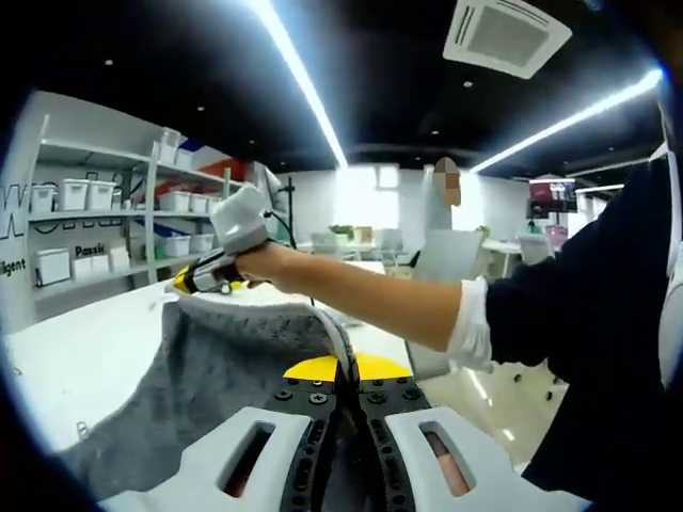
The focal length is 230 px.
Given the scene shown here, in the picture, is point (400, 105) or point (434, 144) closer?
point (400, 105)

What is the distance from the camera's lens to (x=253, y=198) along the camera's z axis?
10.12 inches

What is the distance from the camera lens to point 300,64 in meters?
1.555

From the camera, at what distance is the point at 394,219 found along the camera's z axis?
572.1 centimetres

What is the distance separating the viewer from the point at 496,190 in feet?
17.201

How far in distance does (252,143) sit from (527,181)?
298.94 inches

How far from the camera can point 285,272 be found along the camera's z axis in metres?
0.275

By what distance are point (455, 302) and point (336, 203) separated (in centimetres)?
579.8

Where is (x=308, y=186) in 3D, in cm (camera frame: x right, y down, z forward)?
(-99.0, -185.3, 587.4)

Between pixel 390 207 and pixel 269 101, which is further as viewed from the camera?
pixel 390 207

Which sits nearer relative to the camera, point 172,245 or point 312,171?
point 172,245

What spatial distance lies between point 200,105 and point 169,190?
1286mm

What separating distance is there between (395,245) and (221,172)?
3791mm

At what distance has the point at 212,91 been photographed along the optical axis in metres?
1.804

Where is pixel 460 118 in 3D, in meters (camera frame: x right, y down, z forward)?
(1.906, -2.255, 2.911)

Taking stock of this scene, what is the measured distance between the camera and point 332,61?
5.967ft

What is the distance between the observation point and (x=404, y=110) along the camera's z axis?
2.926 meters

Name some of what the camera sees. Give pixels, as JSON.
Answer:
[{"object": "grey towel", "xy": [213, 372]}, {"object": "white table", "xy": [76, 362]}]
